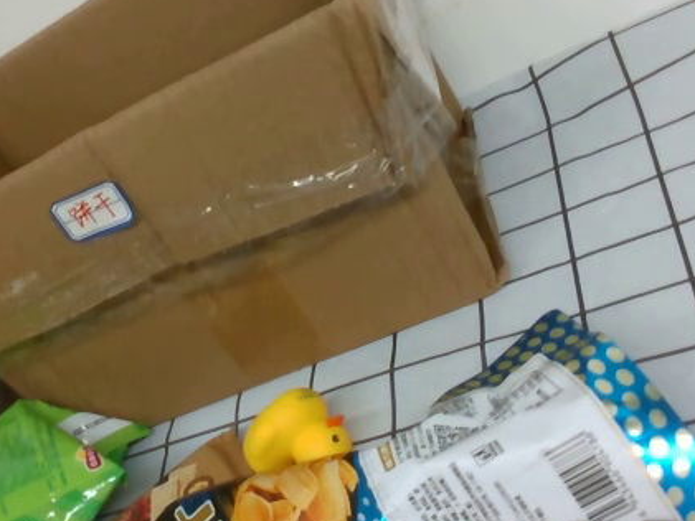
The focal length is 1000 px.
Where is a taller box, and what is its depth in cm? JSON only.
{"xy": [203, 190], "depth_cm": 46.3}
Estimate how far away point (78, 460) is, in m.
0.512
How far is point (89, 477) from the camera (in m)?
0.507
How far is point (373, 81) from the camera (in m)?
0.422
